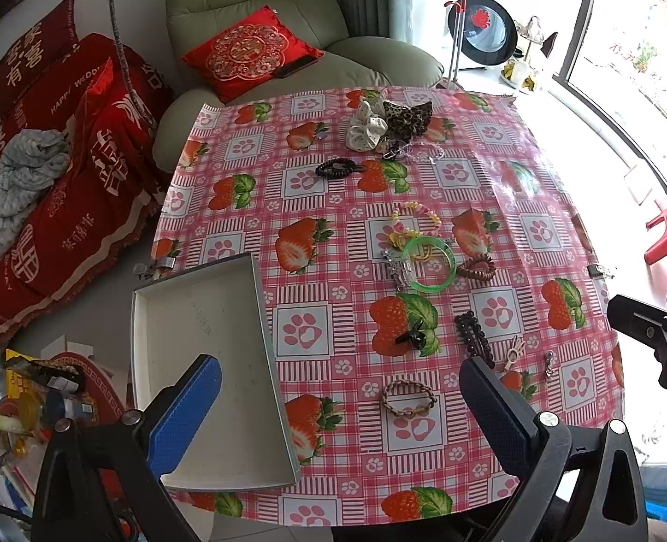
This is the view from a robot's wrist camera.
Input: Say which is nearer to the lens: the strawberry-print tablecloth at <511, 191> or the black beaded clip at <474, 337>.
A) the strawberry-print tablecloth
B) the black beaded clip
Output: B) the black beaded clip
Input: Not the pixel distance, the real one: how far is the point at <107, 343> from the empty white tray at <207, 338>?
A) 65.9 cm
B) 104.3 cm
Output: B) 104.3 cm
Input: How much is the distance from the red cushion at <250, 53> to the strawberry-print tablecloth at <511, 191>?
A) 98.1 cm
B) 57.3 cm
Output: A) 98.1 cm
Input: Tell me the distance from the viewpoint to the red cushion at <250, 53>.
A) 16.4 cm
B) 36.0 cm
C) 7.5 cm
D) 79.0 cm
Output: D) 79.0 cm
